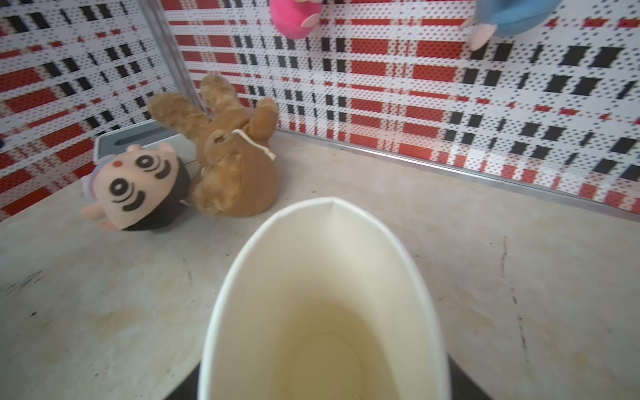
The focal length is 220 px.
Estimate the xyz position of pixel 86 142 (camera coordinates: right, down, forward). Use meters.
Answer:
(-0.540, -0.116, 0.511)

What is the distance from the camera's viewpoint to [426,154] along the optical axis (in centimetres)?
47.7

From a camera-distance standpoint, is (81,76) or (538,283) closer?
(538,283)

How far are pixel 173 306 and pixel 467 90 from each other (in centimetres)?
52.8

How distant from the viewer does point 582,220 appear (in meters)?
0.327

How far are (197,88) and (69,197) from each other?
15.90 inches

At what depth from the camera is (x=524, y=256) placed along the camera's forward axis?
11.48 inches

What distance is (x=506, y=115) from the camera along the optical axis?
1.237 feet

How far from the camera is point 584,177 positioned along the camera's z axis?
0.372 meters

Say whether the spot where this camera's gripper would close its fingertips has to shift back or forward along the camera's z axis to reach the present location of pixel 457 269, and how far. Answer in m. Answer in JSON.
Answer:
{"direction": "forward", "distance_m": 0.189}

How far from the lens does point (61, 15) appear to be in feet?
1.415

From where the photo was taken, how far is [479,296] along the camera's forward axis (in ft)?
0.850

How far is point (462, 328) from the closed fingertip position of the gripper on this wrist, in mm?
220

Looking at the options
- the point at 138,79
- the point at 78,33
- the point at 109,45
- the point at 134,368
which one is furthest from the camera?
the point at 138,79

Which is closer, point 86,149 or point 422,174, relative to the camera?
point 422,174

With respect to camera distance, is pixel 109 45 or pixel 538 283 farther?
pixel 109 45

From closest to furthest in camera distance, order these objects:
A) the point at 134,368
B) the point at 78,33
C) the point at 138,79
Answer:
the point at 134,368 → the point at 78,33 → the point at 138,79

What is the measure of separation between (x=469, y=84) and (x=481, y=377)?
0.383m

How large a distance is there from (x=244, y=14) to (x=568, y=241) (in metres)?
0.668

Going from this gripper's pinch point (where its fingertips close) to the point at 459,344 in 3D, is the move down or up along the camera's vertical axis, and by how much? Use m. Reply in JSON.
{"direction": "down", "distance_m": 0.089}

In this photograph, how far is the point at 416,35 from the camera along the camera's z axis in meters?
0.364

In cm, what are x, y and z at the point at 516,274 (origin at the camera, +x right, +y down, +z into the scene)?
(23.9, 8.9, 27.5)

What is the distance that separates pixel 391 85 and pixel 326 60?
0.461 ft

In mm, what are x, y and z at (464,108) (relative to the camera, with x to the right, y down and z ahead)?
(253, -146, 398)

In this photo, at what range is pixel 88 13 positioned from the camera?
1.512 ft

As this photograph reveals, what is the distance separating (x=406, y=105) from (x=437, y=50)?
9.8cm

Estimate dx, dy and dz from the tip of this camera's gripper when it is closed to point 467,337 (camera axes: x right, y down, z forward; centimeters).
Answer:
(15.0, 8.5, 13.6)
